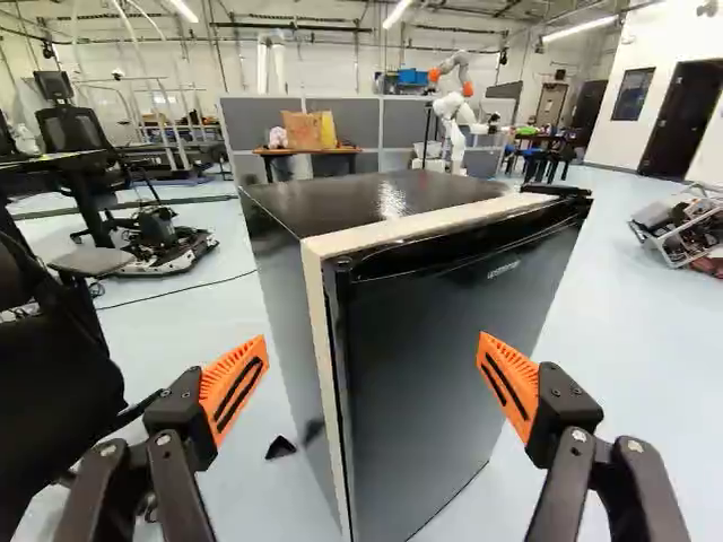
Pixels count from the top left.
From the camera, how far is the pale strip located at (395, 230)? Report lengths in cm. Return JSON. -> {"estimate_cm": 27.5}
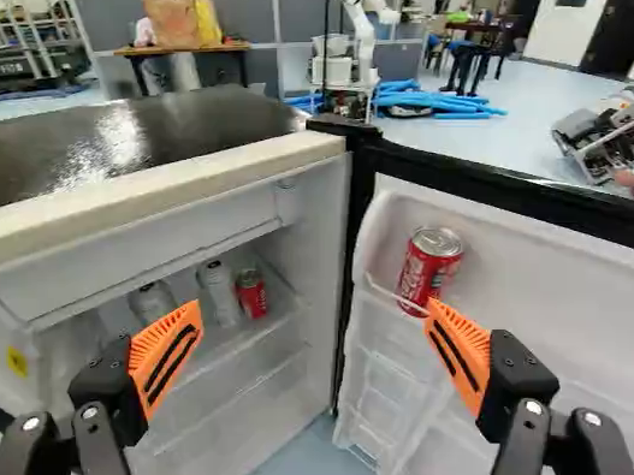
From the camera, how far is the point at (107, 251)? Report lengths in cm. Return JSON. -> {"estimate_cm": 31.6}
